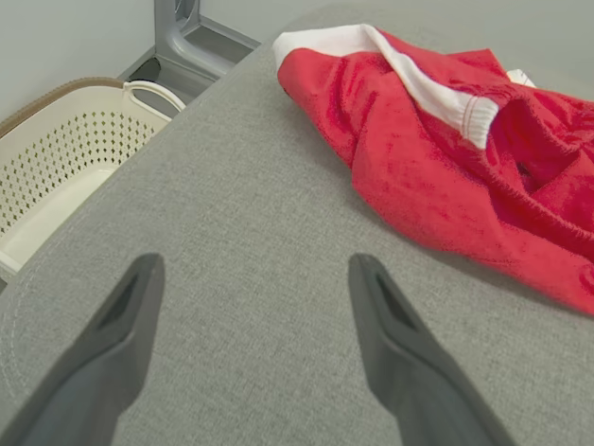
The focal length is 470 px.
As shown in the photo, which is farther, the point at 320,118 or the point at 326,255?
the point at 320,118

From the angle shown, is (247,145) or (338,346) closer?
(338,346)

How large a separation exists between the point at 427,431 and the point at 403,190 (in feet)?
0.683

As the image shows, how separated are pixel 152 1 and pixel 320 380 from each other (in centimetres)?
72.6

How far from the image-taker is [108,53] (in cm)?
68.6

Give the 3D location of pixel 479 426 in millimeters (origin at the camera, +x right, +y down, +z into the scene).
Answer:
(26, 29, 68)

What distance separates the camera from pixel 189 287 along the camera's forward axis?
240mm

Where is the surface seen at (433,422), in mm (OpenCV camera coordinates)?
(20, 30, 71)

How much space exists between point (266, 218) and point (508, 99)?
0.142 meters

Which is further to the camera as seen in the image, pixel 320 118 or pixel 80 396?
pixel 320 118

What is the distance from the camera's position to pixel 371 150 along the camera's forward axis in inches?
10.85

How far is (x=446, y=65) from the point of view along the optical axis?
0.308 metres

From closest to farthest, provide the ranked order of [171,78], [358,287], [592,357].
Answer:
[358,287] < [592,357] < [171,78]

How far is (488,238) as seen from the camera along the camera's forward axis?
0.258 meters

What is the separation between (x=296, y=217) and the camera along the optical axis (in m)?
0.278

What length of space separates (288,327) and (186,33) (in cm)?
88.2

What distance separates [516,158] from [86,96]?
55.5 centimetres

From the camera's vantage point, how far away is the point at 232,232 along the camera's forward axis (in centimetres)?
26.5

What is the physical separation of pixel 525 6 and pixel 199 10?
578mm

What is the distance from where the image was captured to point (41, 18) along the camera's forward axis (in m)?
0.521

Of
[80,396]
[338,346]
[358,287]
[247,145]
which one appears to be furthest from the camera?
[247,145]

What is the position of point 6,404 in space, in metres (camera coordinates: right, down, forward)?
(-0.141, 0.088, 0.204)

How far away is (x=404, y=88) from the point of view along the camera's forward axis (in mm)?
296
